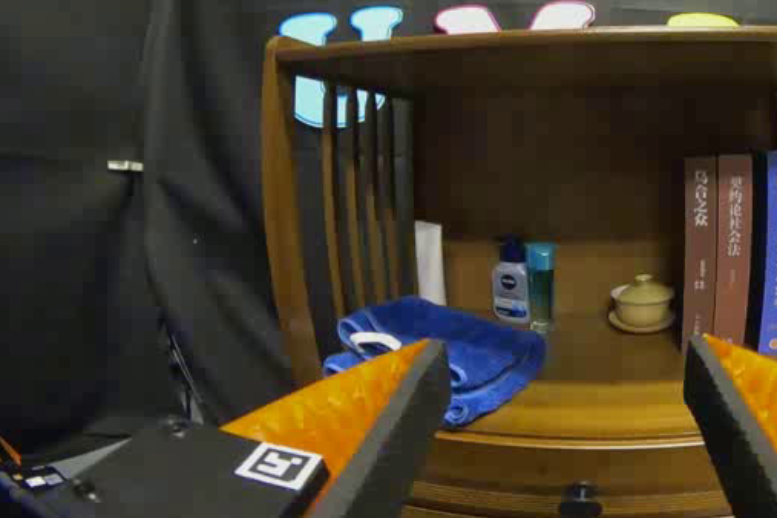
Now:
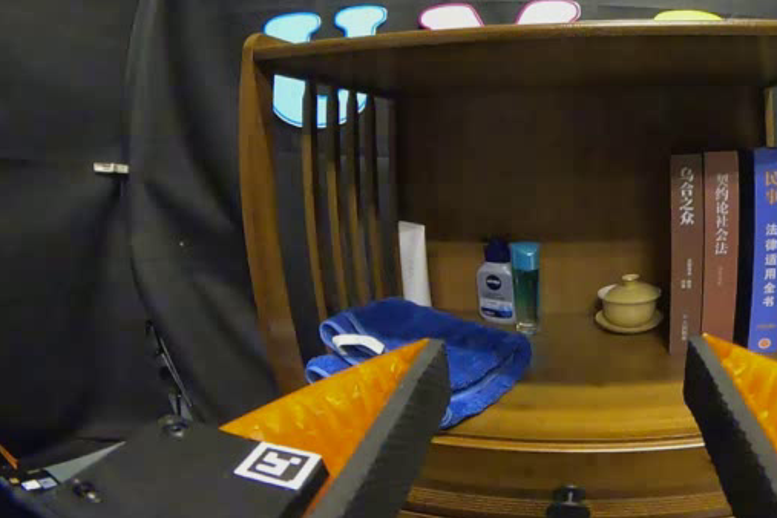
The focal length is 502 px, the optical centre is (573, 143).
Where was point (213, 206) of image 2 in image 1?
[229, 204]
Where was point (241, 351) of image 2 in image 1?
[253, 349]
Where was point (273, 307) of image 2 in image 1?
[292, 305]
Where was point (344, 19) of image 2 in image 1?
[359, 19]
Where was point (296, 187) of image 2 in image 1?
[316, 187]
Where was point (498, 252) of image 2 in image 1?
[514, 252]
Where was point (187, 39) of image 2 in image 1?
[203, 38]
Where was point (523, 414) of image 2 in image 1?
[537, 412]
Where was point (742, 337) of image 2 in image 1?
[753, 338]
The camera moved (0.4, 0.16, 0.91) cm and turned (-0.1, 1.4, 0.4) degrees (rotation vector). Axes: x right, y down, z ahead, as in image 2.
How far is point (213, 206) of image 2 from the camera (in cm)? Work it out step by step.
Same point in image 1: (229, 204)
Lens distortion: too large to triangulate
Depth ≈ 103.1 cm
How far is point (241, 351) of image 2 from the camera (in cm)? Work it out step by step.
Same point in image 1: (253, 349)
Lens distortion: too large to triangulate
Depth ≈ 103.9 cm
